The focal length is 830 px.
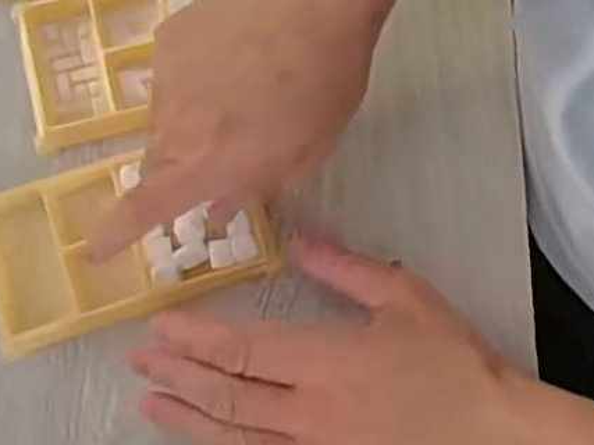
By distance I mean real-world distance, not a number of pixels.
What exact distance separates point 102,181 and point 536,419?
223 millimetres

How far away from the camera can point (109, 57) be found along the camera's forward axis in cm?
41.2

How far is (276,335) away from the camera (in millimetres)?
337

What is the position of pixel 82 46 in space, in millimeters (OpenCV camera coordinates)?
(-107, -88, 413)

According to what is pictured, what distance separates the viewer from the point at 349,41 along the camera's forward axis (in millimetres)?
325

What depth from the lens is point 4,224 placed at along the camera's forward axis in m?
0.399

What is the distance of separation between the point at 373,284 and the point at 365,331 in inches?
0.95

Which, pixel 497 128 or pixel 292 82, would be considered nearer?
pixel 292 82

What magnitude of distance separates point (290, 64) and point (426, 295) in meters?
0.114

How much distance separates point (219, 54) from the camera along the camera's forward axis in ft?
1.076

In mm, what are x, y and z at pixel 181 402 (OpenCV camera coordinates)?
(-49, 77, 355)

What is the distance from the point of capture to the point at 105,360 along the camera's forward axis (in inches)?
15.46

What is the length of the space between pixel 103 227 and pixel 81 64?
103 mm

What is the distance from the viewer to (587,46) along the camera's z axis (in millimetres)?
347

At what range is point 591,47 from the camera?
13.62 inches

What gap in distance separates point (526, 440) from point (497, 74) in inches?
6.73

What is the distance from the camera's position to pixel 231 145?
0.322 metres

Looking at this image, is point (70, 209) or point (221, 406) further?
point (70, 209)

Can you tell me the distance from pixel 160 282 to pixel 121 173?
0.056m

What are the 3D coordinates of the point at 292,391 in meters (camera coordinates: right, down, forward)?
(-0.002, 0.067, 0.328)

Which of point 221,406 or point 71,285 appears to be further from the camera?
point 71,285
